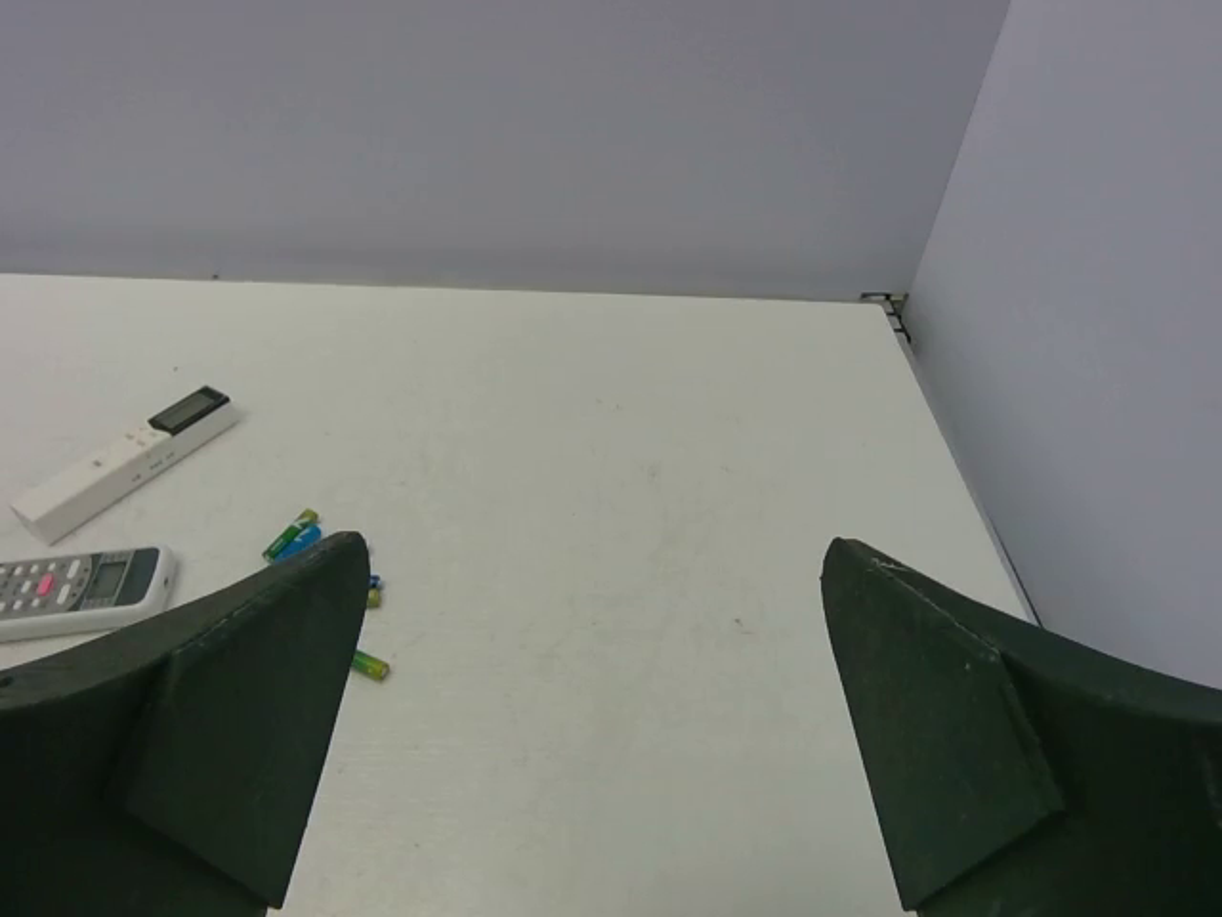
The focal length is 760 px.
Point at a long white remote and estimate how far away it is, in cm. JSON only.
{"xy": [62, 505], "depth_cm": 48.1}
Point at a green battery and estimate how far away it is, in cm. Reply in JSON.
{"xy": [308, 516], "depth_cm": 50.3}
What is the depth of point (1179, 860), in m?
0.061
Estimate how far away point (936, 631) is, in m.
0.098
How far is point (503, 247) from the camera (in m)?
0.737
